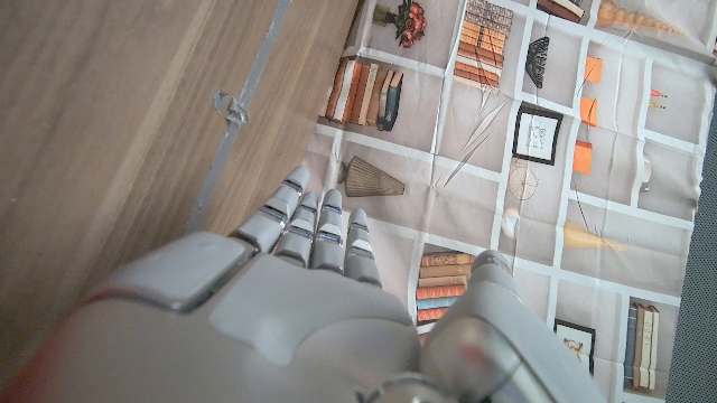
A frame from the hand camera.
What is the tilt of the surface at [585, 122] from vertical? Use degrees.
1 deg
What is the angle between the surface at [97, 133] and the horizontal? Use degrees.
0 deg
